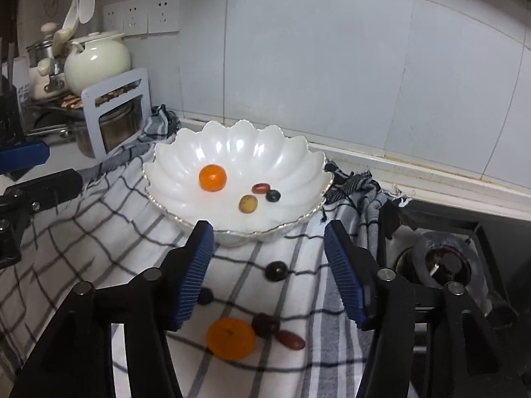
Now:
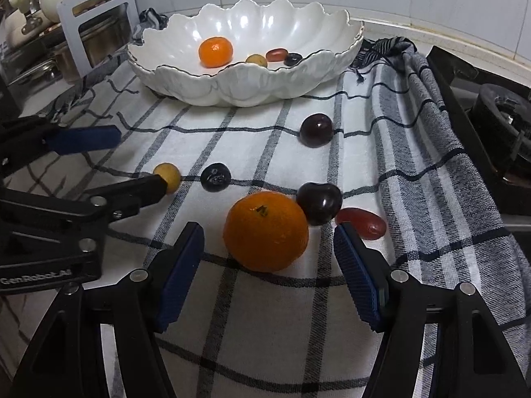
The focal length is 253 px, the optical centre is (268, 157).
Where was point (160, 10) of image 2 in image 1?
[170, 106]
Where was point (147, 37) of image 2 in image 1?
[158, 152]
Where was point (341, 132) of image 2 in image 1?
[294, 272]
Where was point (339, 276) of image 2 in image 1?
[270, 367]
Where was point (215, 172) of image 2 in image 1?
[204, 294]
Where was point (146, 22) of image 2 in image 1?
[156, 117]
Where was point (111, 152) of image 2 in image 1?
[126, 252]
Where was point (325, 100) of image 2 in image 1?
[290, 240]
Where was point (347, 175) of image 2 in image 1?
[290, 306]
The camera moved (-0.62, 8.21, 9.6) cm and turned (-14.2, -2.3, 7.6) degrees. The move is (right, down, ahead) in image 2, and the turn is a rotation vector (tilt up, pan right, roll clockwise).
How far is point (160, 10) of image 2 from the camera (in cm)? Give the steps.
Same point in image 1: (170, 106)
Lens distortion: too large to triangulate
Depth by eye ≈ 42.6 cm
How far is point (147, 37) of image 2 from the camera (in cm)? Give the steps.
Same point in image 1: (158, 152)
Lens distortion: too large to triangulate
Depth by eye ≈ 28.5 cm
